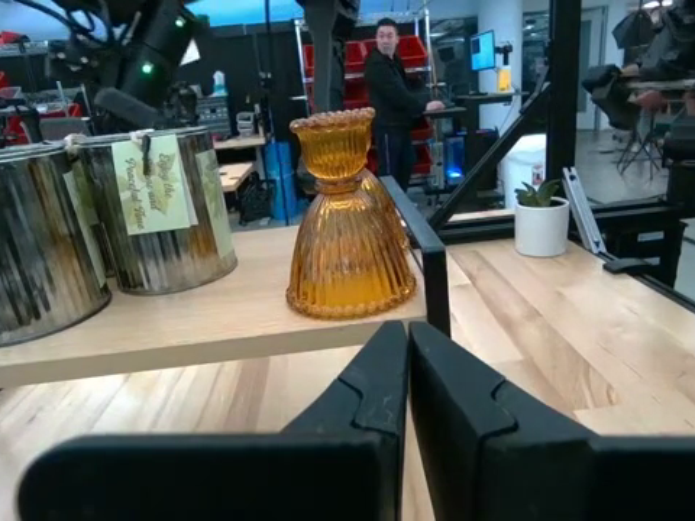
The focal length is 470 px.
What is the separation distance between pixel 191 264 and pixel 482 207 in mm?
661

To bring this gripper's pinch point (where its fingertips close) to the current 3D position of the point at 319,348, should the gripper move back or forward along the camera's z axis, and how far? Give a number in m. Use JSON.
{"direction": "forward", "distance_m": 0.106}

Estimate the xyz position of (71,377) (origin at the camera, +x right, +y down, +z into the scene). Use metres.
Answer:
(-0.125, 0.053, 0.215)

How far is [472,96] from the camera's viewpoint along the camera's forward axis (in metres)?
3.214

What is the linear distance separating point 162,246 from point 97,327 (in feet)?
0.186

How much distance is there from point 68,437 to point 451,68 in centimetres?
356.2

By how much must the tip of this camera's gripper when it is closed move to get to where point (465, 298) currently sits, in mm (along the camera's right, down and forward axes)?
(132, 27, 467)

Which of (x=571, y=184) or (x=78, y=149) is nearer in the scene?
(x=78, y=149)

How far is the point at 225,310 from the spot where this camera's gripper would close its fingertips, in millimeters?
158

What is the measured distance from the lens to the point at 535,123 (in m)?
0.724

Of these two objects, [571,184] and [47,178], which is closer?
[47,178]

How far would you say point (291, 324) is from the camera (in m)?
0.220

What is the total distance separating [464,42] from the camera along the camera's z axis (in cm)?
339.9

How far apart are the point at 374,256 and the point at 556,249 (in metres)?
0.543

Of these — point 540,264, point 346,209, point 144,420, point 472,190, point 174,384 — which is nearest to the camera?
point 346,209

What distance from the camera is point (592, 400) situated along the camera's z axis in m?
0.366

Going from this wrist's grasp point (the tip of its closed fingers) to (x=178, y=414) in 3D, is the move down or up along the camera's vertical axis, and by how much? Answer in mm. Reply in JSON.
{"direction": "down", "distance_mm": 121}

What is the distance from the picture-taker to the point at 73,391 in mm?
488

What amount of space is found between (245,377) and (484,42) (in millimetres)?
3497

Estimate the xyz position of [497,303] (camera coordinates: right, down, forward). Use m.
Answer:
(0.179, 0.051, 0.552)

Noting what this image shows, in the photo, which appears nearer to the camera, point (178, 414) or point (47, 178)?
point (47, 178)

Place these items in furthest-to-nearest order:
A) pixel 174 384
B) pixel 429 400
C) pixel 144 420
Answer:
pixel 174 384, pixel 144 420, pixel 429 400

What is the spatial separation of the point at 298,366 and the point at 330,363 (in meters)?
0.033

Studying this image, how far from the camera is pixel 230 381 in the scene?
0.471 meters

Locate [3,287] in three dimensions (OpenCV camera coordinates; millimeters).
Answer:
(-165, 13, 229)

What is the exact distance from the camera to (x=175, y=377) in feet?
1.609

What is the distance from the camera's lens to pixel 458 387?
0.233 feet
